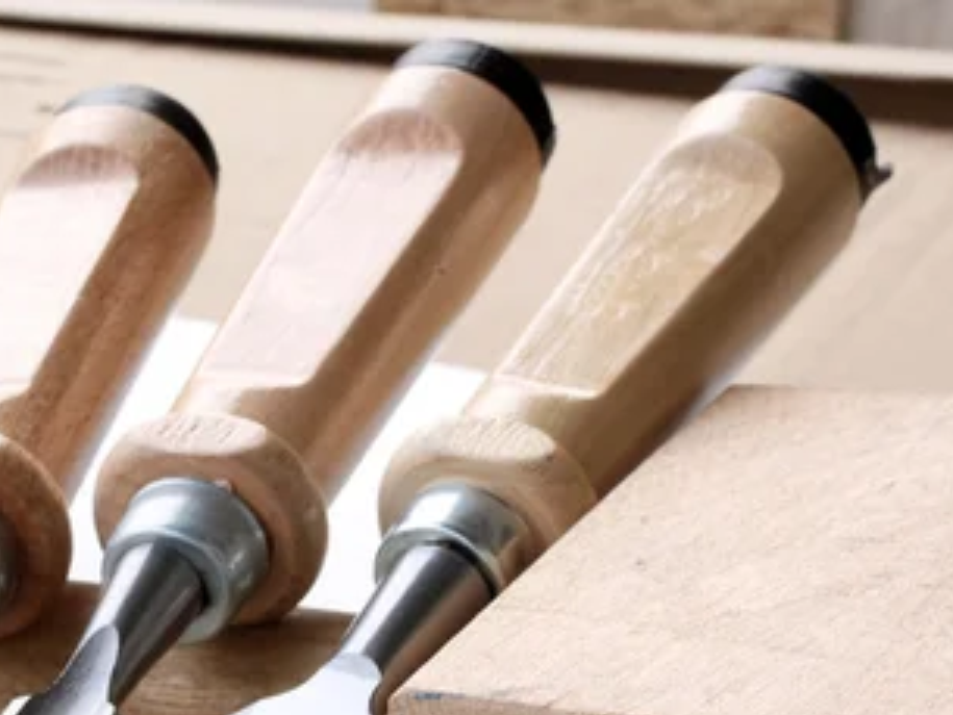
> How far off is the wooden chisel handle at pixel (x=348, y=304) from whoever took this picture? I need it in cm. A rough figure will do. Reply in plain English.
The z-distance from the camera to the wooden chisel handle at pixel (x=348, y=304) is 63 cm.
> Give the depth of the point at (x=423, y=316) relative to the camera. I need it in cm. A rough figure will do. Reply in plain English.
The camera's distance to the point at (x=423, y=316) comes out to 64 cm.
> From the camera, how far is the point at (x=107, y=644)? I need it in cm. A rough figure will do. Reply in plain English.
Judging by eye, the point at (x=107, y=644) is 58 cm from the camera.
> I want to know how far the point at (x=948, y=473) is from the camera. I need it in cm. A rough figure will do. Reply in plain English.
The photo places the point at (x=948, y=473) at a depth of 58 cm.
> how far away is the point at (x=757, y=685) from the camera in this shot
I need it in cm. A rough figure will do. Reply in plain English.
The camera is separated from the point at (x=757, y=685) by 52 cm.
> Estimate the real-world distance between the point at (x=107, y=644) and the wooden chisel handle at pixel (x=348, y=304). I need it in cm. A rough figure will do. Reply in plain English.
From the point at (x=107, y=644) to the wooden chisel handle at pixel (x=348, y=304) it is 8 cm.
